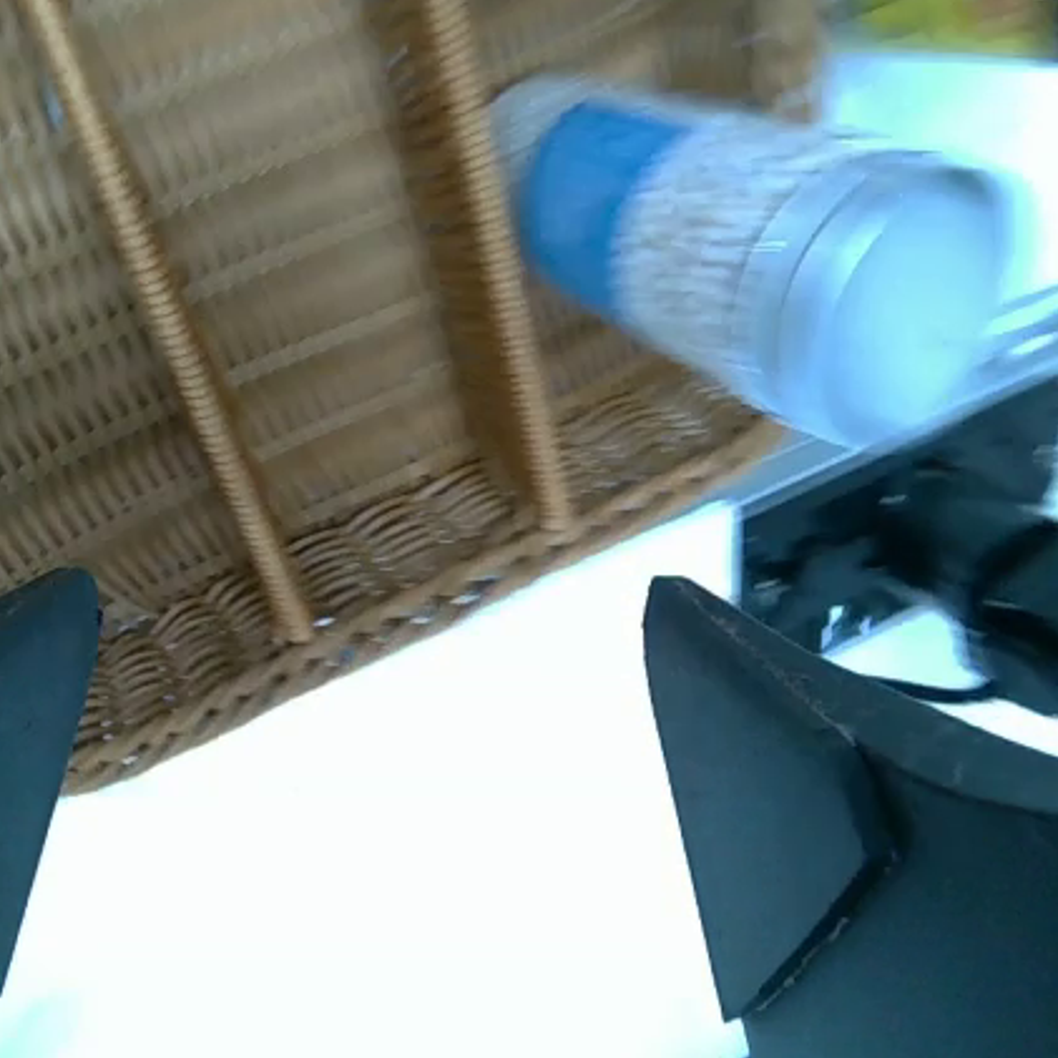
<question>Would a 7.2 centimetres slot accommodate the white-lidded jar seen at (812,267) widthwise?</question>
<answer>Yep</answer>
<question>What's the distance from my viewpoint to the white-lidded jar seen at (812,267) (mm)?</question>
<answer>178 millimetres</answer>
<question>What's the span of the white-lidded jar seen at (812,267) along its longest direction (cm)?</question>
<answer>12.0 centimetres</answer>
